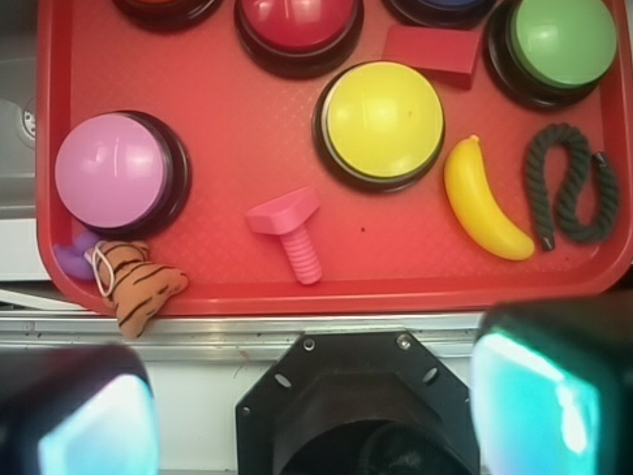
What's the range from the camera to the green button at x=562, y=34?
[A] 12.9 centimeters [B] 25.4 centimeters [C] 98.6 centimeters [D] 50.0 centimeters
B
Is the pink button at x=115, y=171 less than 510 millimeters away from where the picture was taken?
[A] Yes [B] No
A
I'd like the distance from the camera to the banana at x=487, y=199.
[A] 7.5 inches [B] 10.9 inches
B
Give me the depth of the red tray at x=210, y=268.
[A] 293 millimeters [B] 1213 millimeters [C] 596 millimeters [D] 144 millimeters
A
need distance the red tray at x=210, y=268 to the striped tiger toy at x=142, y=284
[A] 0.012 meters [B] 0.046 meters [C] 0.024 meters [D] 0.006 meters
B
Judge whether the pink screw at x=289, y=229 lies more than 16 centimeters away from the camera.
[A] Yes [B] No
A
